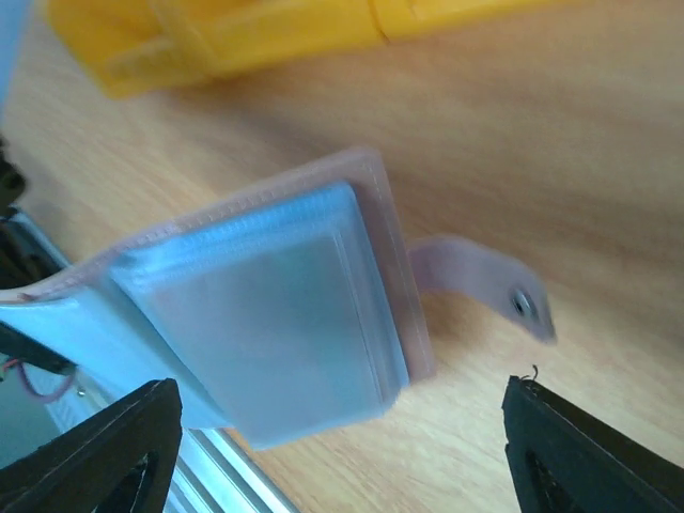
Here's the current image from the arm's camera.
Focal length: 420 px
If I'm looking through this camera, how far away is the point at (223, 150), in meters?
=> 0.283
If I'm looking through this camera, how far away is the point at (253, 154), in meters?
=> 0.267
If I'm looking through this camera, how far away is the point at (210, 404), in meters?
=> 0.143
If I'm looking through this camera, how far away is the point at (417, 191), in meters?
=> 0.204
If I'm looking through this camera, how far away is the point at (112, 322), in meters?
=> 0.115
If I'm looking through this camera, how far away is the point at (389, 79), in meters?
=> 0.216
